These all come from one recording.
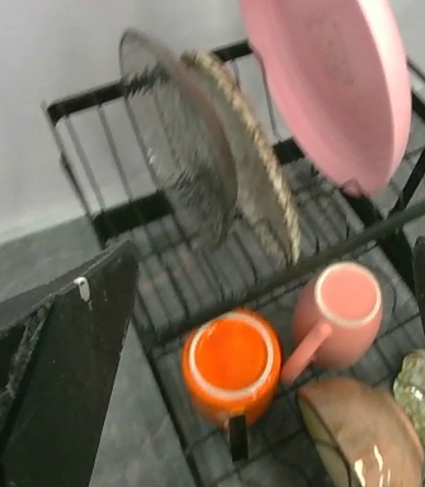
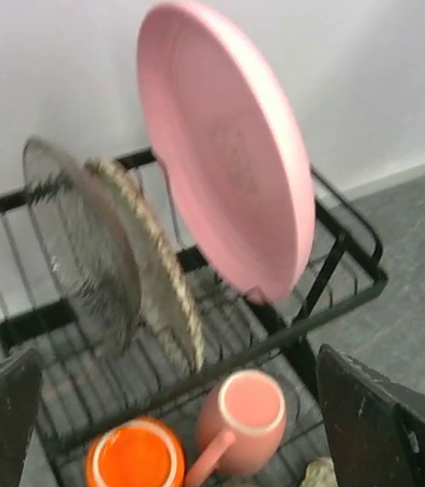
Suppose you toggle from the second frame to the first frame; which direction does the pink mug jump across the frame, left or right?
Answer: right
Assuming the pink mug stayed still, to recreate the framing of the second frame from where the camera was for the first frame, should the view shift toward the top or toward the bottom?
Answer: toward the top
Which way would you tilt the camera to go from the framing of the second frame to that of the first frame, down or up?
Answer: down
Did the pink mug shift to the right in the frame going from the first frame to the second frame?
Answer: no
